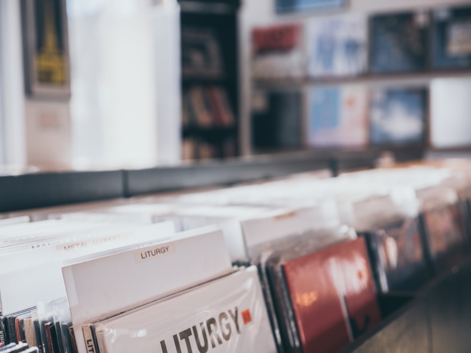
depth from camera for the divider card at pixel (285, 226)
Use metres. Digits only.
2.15
